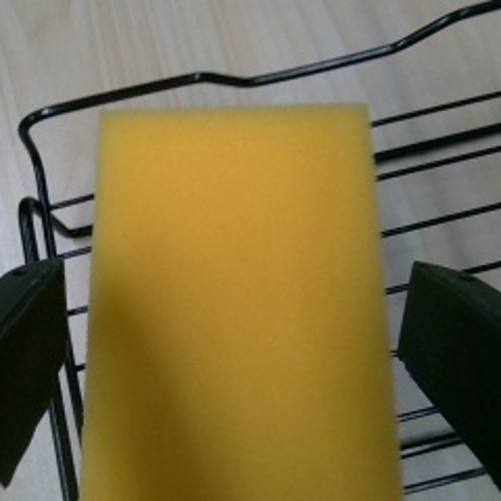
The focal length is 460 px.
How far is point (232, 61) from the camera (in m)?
0.19
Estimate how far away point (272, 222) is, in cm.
10.9
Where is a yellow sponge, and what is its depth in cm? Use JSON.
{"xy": [234, 303], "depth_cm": 10.5}
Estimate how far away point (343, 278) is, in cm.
10.5
